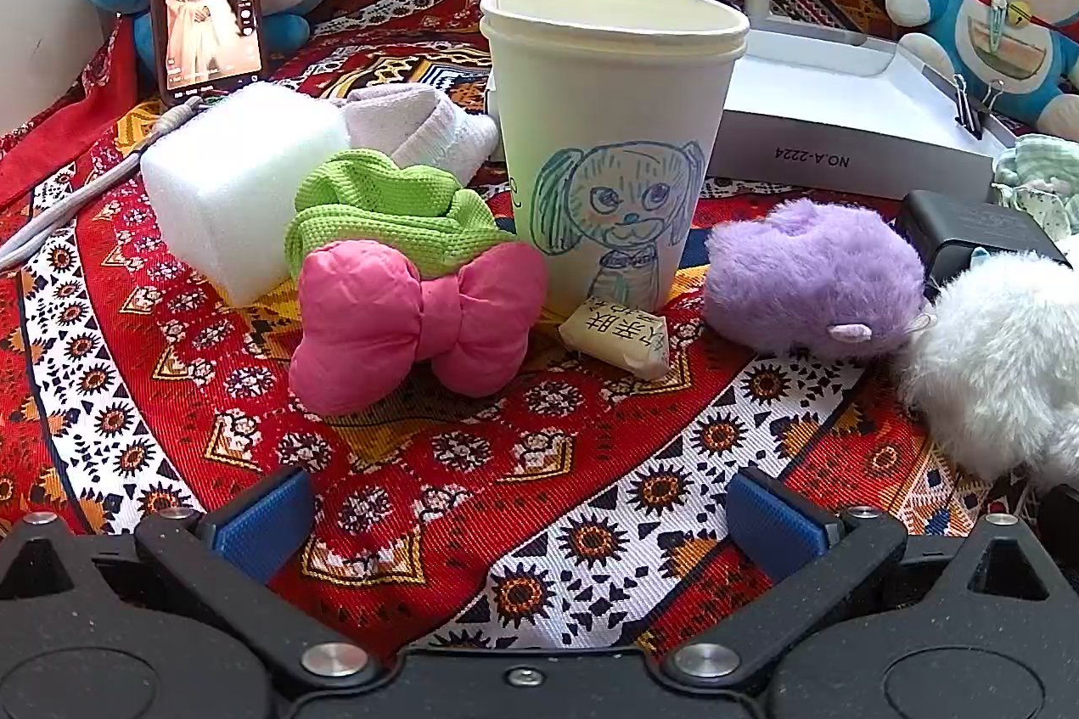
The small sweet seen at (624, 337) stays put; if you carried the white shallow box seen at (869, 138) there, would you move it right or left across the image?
left
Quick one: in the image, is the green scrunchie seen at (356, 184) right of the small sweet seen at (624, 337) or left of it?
left
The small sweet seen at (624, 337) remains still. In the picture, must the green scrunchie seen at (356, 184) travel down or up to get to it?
down
